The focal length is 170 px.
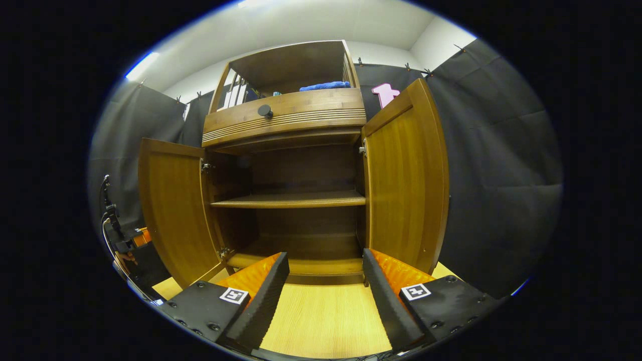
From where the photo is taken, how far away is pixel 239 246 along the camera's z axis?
64.3 centimetres

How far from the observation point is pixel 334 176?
0.808 m

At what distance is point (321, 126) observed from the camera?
0.448m

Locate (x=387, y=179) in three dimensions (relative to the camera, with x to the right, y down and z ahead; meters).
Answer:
(0.135, -0.011, 0.309)

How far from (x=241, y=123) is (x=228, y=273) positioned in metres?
0.692

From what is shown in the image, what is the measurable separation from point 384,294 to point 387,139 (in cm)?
29.4

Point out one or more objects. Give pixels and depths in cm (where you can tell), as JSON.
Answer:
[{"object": "round knob", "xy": [265, 111], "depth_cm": 41.6}, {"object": "bare inner shelf", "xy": [296, 200], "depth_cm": 53.8}, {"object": "wooden shoe cabinet", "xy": [286, 108], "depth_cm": 45.0}, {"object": "blue cloth", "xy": [325, 85], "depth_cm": 48.1}, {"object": "pale wooden table", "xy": [326, 316]}]

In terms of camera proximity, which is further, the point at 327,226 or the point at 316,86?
the point at 327,226

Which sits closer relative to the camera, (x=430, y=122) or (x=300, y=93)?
(x=430, y=122)

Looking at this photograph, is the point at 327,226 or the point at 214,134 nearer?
the point at 214,134

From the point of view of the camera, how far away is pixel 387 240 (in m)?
0.309

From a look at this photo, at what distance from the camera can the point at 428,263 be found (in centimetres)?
14.9

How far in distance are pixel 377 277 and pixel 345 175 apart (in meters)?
0.727

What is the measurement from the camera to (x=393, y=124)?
0.246 meters

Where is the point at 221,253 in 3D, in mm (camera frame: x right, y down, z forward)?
(-407, 317, 502)

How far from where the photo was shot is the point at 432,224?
15.5cm

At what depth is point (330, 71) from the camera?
72.3 cm

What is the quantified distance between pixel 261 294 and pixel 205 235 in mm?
551
